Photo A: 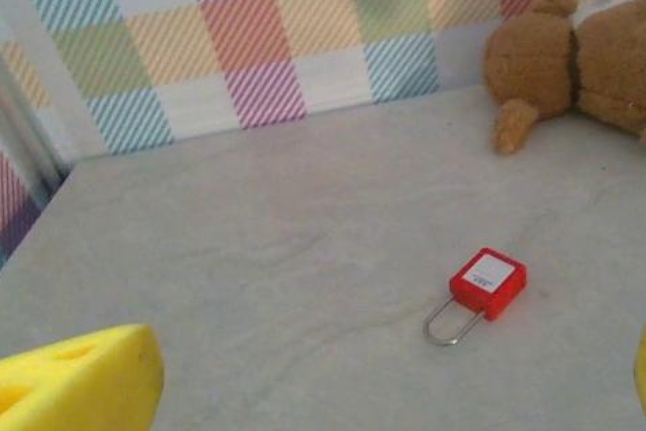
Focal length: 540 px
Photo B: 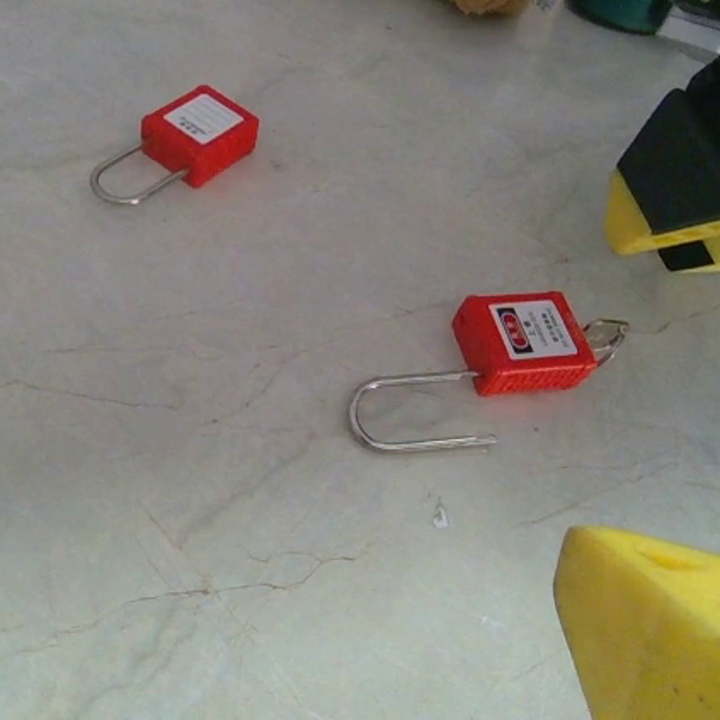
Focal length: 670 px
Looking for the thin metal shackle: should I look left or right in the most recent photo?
left
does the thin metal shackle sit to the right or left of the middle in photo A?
right
